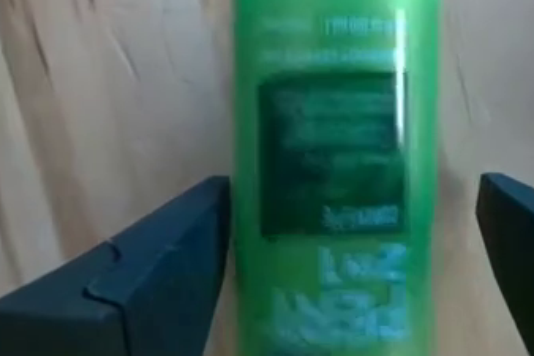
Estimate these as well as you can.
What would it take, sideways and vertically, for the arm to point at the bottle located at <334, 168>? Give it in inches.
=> 0.3 inches left and 0.6 inches up
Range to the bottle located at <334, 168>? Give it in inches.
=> 3.4 inches
